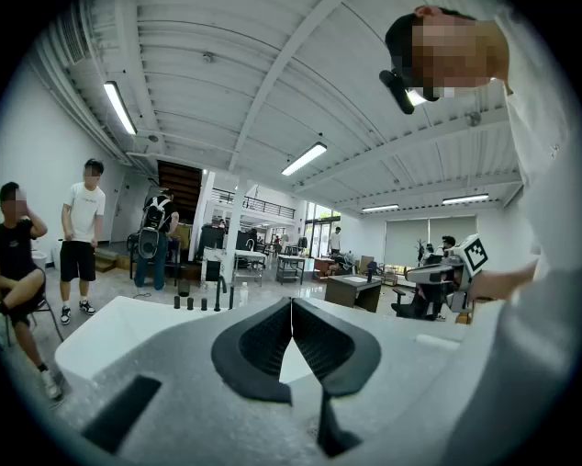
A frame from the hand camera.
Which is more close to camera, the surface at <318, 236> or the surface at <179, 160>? The surface at <179, 160>.
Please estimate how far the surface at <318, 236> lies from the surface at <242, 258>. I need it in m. Approx. 2.91 m.
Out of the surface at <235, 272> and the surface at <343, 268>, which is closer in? The surface at <235, 272>.
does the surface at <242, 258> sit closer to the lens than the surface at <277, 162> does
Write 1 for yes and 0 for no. 0
